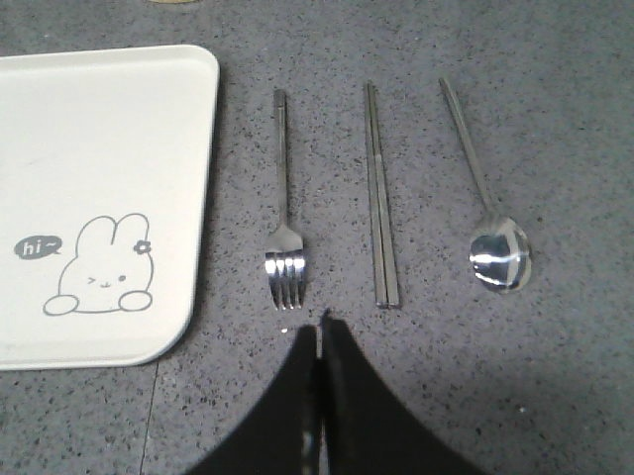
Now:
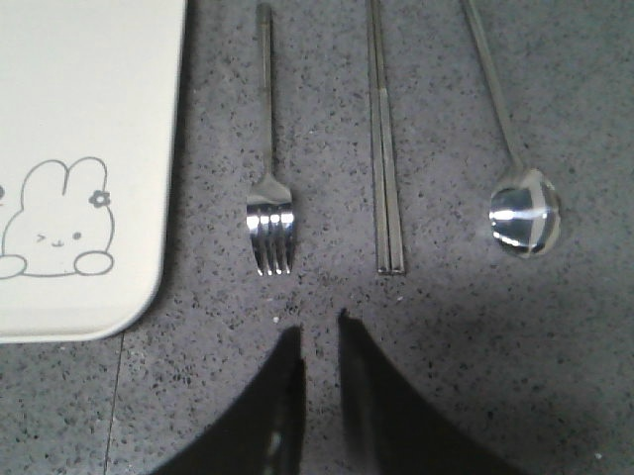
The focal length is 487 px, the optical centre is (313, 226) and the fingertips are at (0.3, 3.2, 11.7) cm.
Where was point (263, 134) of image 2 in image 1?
[279, 192]
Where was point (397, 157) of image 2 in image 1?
[391, 210]
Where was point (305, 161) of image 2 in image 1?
[314, 214]
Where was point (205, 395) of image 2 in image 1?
[228, 415]
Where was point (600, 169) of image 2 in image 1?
[564, 218]
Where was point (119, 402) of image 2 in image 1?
[153, 422]
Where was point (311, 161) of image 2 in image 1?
[319, 214]
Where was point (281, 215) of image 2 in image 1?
[294, 259]
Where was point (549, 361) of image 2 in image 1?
[528, 382]
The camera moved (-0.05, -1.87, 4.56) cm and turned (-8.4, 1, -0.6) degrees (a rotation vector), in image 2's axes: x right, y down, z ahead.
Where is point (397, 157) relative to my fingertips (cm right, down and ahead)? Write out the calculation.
Match in image 1: (391, 210)
Lens distortion: small, but the parallax is too slight for a reliable depth
Depth ~ 27.5 cm
Right of the camera = (x - centre x) * depth / focal length = (397 - 313) * 27.5 / 487 = 4.7 cm
Down from the camera = (y - centre y) * depth / focal length = (157 - 226) * 27.5 / 487 = -3.9 cm
From the fingertips = (right, down, depth) - fingertips = (4.7, -3.9, 27.5) - (0.3, 3.2, 11.7) = (4.4, -7.1, 15.8) cm
Between the fingers? no
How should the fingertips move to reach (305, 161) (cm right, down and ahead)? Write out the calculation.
Match in image 1: (314, 214)
Lens distortion: small
Without the rotation = (314, 214) rotated by (8.4, -1, 0.6) degrees = (306, 142)
Shift in y = 142 - 161 = -19 px
Pixels from centre = 142 - 226 = -84 px
Depth = (focal length * move down - pixels from centre * move ahead) / shift = (487 * (-1.87) - (-84) * 4.56) / (-19) = (-910.69 - (-383.04)) / (-19) = -527.65 / (-19) = 27.8 cm
Right of the camera = (x - centre x) * depth / focal length = (305 - 313) * 27.8 / 487 = -0.5 cm
Down from the camera = (y - centre y) * depth / focal length = (161 - 226) * 27.8 / 487 = -3.7 cm
From the fingertips = (right, down, depth) - fingertips = (-0.5, -3.7, 27.8) - (0.3, 3.2, 11.7) = (-0.8, -6.9, 16.1) cm
Between the fingers? no
